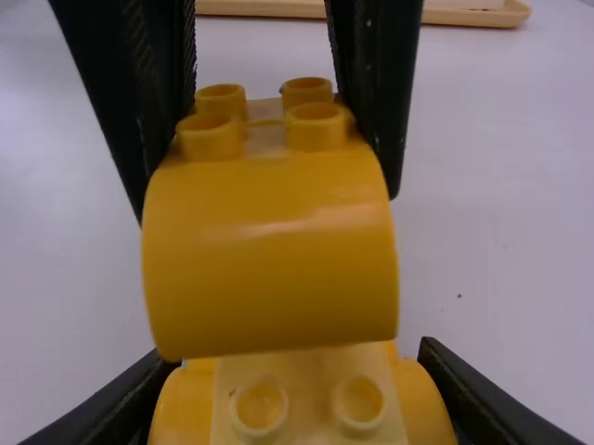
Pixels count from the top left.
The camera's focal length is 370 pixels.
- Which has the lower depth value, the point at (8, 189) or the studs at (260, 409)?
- the studs at (260, 409)
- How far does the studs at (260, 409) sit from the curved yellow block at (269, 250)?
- 0.029 m
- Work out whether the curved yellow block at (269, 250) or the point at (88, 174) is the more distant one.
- the point at (88, 174)
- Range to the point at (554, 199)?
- 0.170 m
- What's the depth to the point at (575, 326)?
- 0.121 m
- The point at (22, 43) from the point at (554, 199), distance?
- 0.393 m
